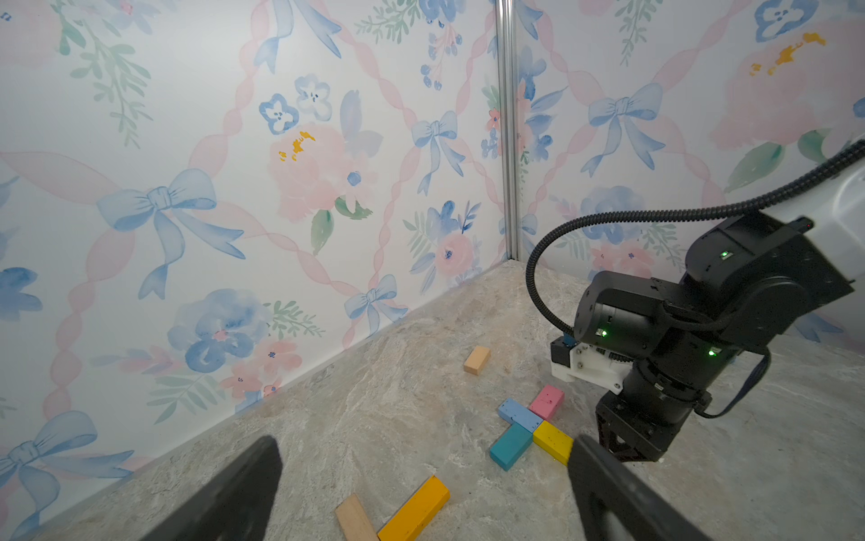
Project the fingertip-to-red block vector onto the approach axis: how long is it? Round it. -> 11 inches.
For the red block, what's the left/right correction for the gripper? Round it. -> Right by 8 inches.
